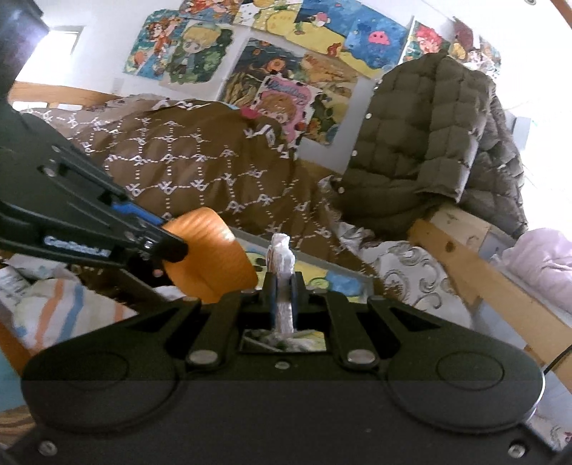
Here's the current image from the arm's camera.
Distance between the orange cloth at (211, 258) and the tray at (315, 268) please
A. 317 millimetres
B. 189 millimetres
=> A.
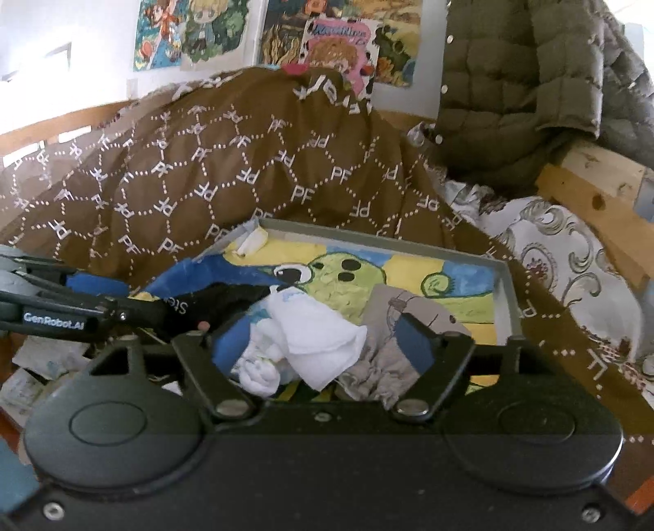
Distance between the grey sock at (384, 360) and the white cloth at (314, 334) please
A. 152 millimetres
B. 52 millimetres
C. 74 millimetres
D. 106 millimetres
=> B.
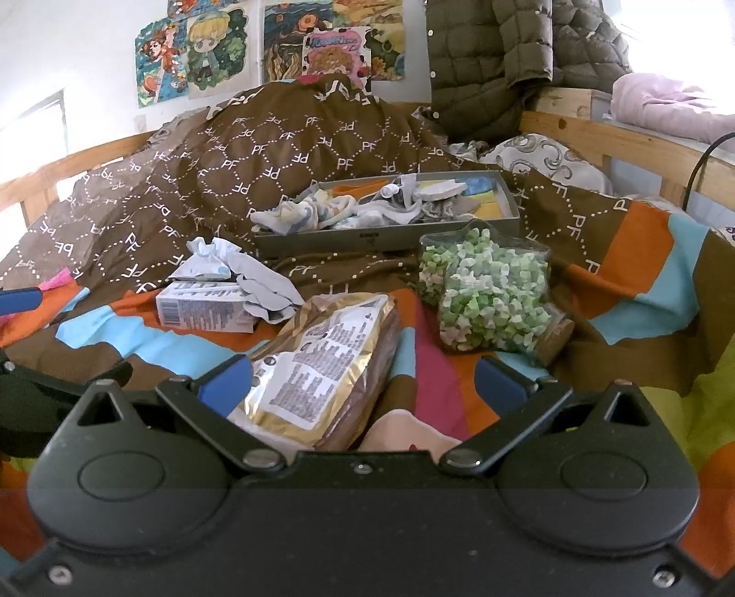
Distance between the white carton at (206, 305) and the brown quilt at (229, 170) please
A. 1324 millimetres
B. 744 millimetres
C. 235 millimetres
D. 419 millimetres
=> D.
